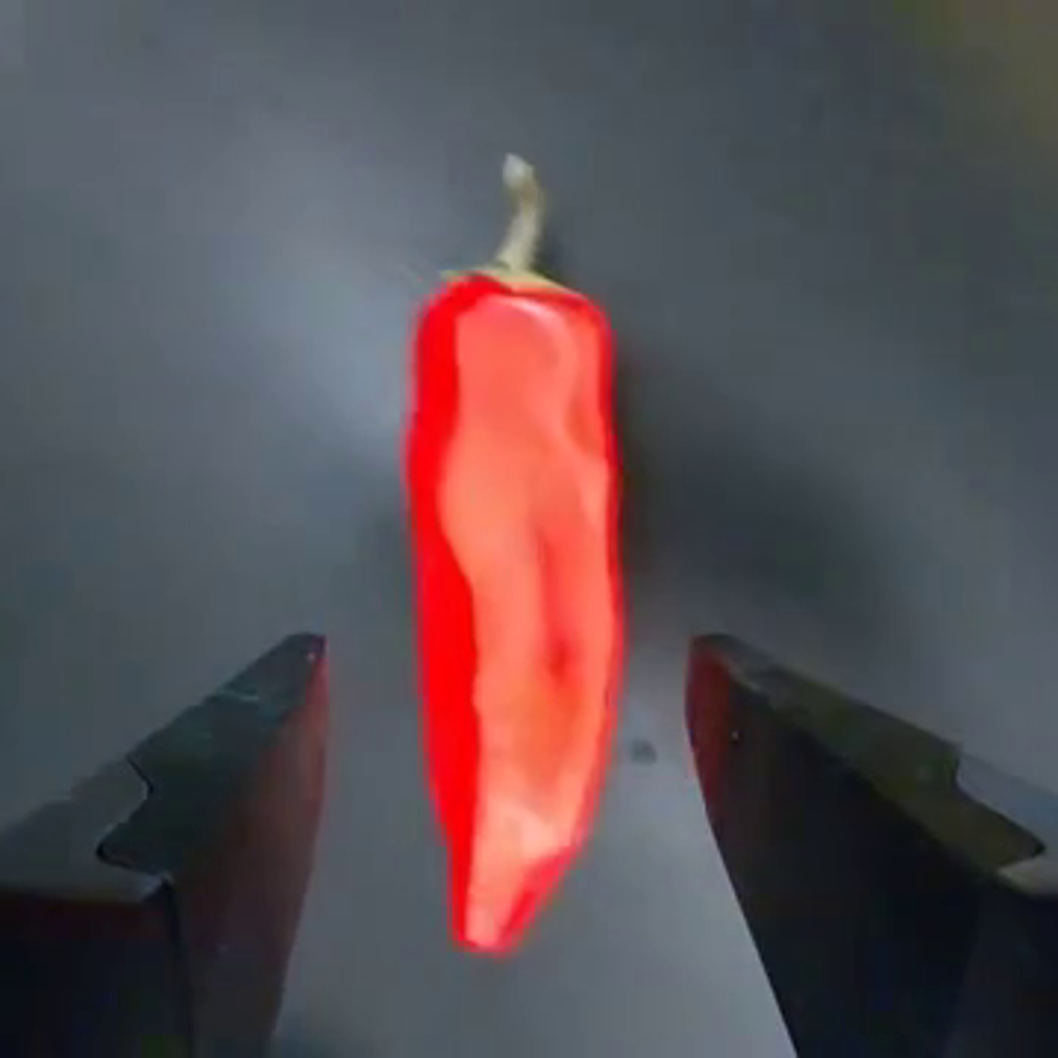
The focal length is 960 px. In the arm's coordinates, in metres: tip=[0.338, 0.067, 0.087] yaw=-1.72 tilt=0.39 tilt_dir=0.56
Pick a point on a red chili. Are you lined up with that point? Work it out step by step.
Red chili: pixel (515, 589)
Going straight down, the gripper lands at: (595, 606)
Offset right in the picture ≈ -0.014 m
Offset up in the picture ≈ 0.003 m
Picture right, in the arm's axes = (cos(yaw), sin(yaw)) = (cos(-1.72), sin(-1.72)) = (-0.149, -0.989)
Picture up, in the arm's axes = (-sin(yaw), cos(yaw)) = (0.989, -0.149)
Move = offset right · picture right + offset up · picture up = -0.014 · (-0.149, -0.989) + 0.003 · (0.989, -0.149) = (0.005, 0.013) m
New position = tip + move = (0.338, 0.067) + (0.005, 0.013) = (0.343, 0.080) m
Distance to move = √(0.005² + 0.013²) = 0.014 m
Lined up (within 0.02 m)? 0.014 < 0.02, so yes
